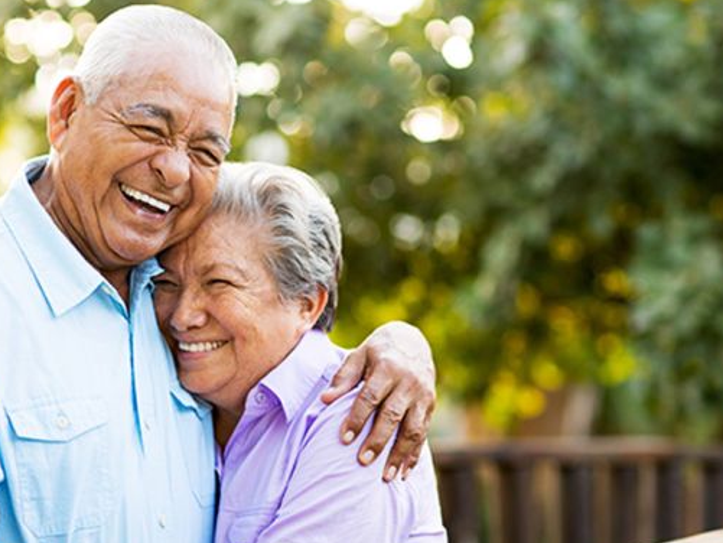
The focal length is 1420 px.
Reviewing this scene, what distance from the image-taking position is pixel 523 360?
761 cm

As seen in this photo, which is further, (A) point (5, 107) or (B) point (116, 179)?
(A) point (5, 107)

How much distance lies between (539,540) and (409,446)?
3902mm

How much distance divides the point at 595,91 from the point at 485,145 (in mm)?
666

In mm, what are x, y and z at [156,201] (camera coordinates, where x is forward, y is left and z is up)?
(2367, 342, 117)

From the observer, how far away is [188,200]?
2423 millimetres

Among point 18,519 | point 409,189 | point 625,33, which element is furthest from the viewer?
point 409,189

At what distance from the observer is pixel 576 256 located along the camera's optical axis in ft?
22.8

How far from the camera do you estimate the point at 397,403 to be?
2455 millimetres

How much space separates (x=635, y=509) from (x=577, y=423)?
15.6ft

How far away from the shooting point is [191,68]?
2.31 m

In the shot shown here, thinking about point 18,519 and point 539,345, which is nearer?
point 18,519

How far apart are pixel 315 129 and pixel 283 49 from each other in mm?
367

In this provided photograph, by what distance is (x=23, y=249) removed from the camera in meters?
2.24

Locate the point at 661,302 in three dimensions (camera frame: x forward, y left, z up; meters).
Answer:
(5.59, -1.18, -0.12)

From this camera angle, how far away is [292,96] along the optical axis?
6.20 m

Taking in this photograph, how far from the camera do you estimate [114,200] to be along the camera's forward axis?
2.32 m

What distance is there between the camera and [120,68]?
2275 millimetres

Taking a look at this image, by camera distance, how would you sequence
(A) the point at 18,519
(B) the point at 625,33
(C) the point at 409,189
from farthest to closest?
(C) the point at 409,189
(B) the point at 625,33
(A) the point at 18,519

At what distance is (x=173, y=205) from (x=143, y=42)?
29cm

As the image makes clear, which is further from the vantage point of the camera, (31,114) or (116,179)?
(31,114)

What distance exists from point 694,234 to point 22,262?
4168 mm

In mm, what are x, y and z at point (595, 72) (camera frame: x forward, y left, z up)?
(5688, -931, 790)
